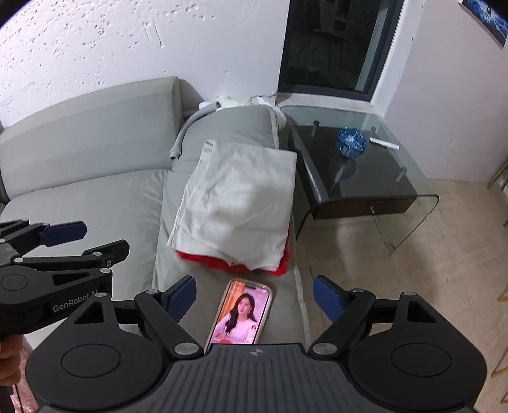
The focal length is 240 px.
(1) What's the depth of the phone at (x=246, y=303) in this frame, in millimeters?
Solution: 397 millimeters from the camera.
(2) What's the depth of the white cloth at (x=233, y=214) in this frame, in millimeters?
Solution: 439 millimeters from the camera.
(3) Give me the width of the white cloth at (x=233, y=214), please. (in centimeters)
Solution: It measures about 21.9 centimeters.
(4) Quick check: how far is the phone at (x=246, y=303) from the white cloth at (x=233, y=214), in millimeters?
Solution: Looks like 164 millimeters.
